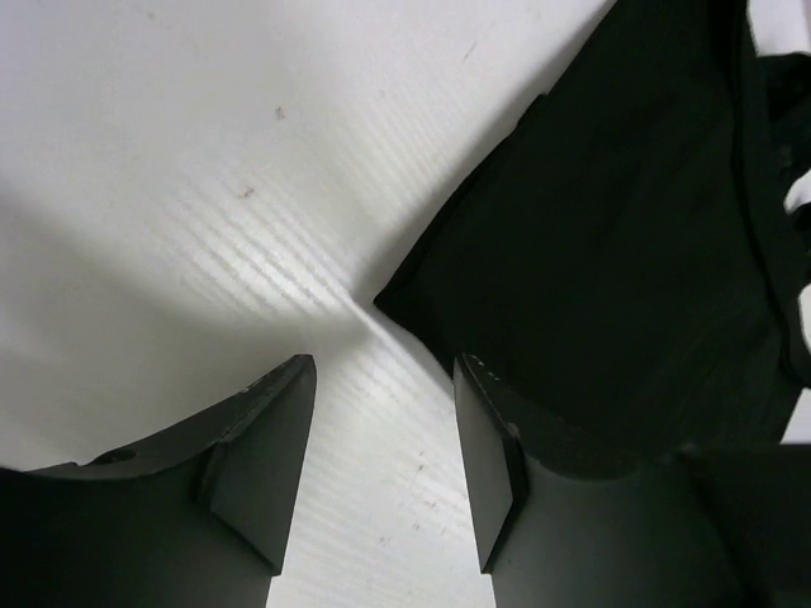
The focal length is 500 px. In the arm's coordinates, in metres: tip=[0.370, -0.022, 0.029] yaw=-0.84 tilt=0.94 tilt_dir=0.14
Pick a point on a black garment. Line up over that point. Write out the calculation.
Black garment: pixel (615, 260)
Where the gripper would land: (350, 355)
Error right in the image ~ 0.147 m
Error up in the image ~ 0.026 m
Image right, in the arm's axes = (cos(yaw), sin(yaw)) = (cos(-0.84), sin(-0.84)) = (0.667, -0.745)
Image up, in the arm's axes = (-sin(yaw), cos(yaw)) = (0.745, 0.667)
Move = error right * image right + error up * image up = 0.147 * (0.667, -0.745) + 0.026 * (0.745, 0.667) = (0.117, -0.092) m
New position = tip + move = (0.370, -0.022) + (0.117, -0.092) = (0.487, -0.114) m
Length of the move = sqrt(0.117**2 + (-0.092)**2) = 0.149 m
Lined up to begin with (within 0.02 m)? 0.149 >= 0.02, so no
